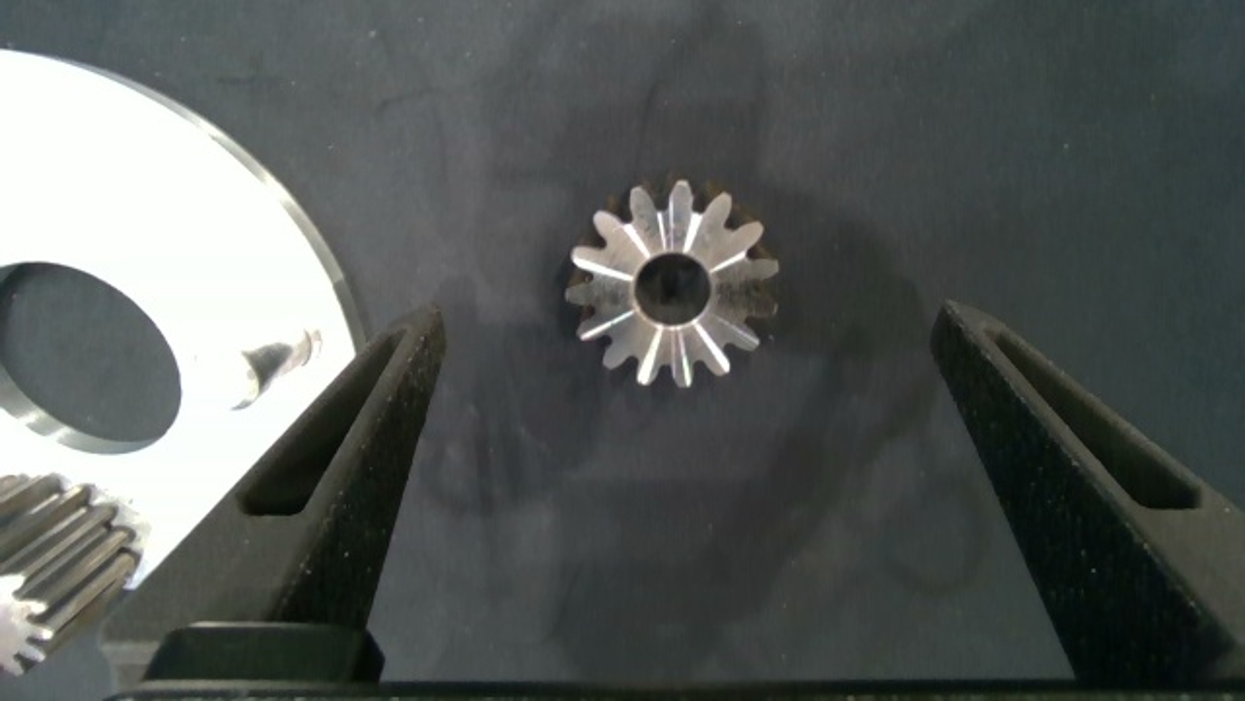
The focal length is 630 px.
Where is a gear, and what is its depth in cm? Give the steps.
Position in the image: (685, 312)
Edges: (667, 364), (676, 183)
Size in the image = sqrt((676 - 667)^2 + (364 - 183)^2) = 181 px
Actual size ≈ 3.6 cm
Depth = focal length * actual size / size in the image = 630 * 3.6 / 181 = 12.5 cm
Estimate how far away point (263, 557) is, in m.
0.07
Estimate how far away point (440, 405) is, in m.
0.16
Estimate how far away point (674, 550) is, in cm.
17.5
